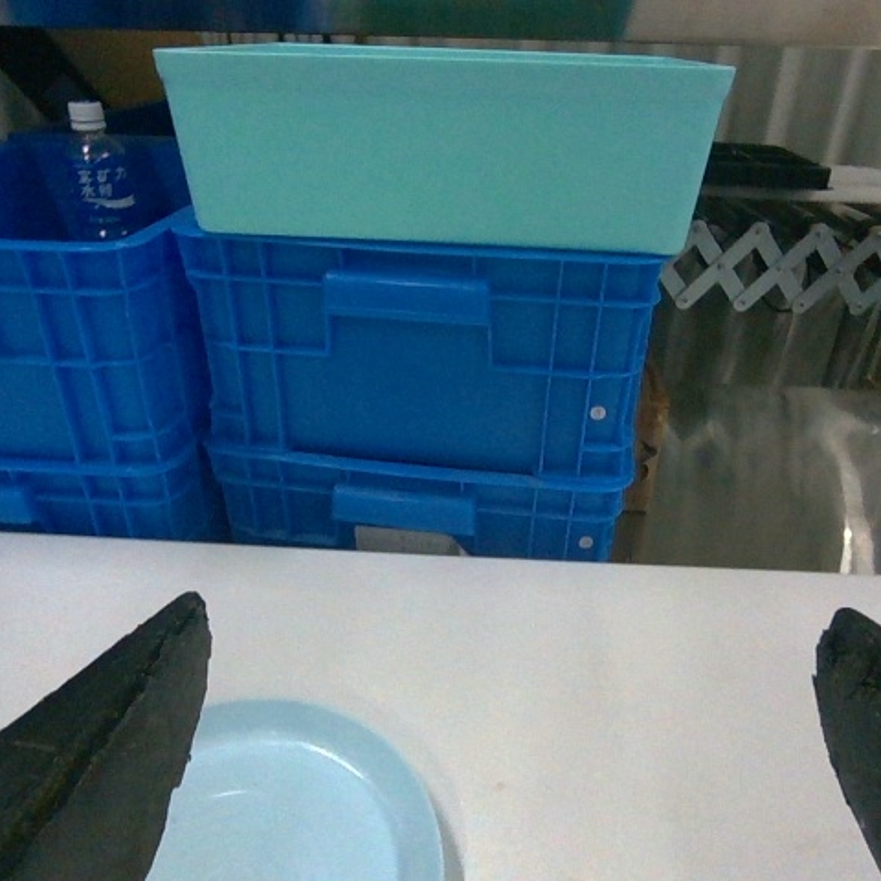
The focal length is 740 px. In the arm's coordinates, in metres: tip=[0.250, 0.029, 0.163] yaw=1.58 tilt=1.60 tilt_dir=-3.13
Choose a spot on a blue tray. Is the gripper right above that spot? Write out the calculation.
Blue tray: pixel (298, 808)
Spot straight below the gripper: below the image
Error right in the image ≈ -0.078 m
Error up in the image ≈ 0.148 m
Image right, in the arm's axes = (cos(yaw), sin(yaw)) = (cos(1.58), sin(1.58)) = (-0.009, 1.000)
Image up, in the arm's axes = (-sin(yaw), cos(yaw)) = (-1.000, -0.009)
Move = error right × image right + error up × image up = -0.078 × (-0.009, 1.000) + 0.148 × (-1.000, -0.009) = (-0.147, -0.079) m
New position = tip + move = (0.250, 0.029) + (-0.147, -0.079) = (0.103, -0.050) m
Distance to move = √((-0.147)² + (-0.079)²) = 0.167 m
Lined up (within 0.02 m)? 0.167 ≥ 0.02, so no
